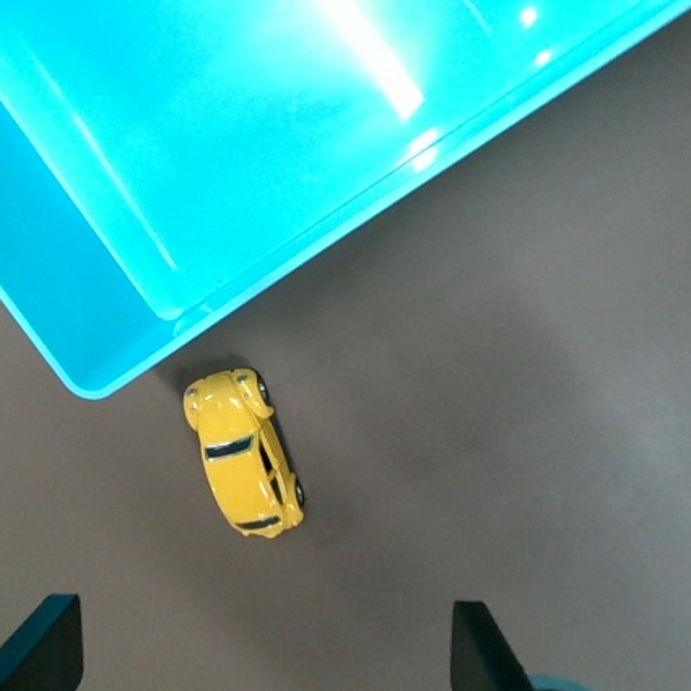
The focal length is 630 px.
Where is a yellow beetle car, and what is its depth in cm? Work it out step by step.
Location: (244, 454)
Edge pixels: (215, 373), (273, 536)
Size in the image = sqrt((273 - 215)^2 + (536 - 373)^2) = 173 px
Actual size ≈ 10.5 cm
Distance from the camera = focal length * actual size / size in the image = 630 * 10.5 / 173 = 38.2 cm
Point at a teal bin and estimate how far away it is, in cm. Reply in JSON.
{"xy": [272, 148], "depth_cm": 33.1}
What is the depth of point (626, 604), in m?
0.392
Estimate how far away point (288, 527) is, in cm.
38.5
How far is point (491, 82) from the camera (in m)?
0.308
